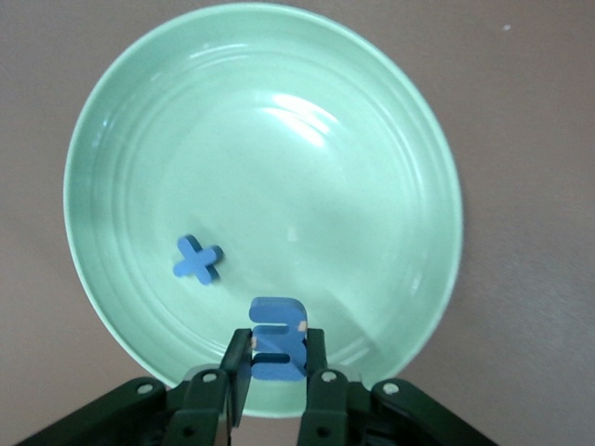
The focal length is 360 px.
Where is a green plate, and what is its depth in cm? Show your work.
Pixel: (390, 138)
Edge pixels: (63, 192), (460, 197)
Size in the image = √((460 − 63)² + (197 − 192)²) = 397 px
Physical size ≈ 19.3 cm
Depth = focal length × physical size / size in the image = 360 × 19.3 / 397 = 17.5 cm
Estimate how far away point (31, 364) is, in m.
0.253
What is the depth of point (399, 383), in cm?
11.1
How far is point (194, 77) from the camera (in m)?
0.177
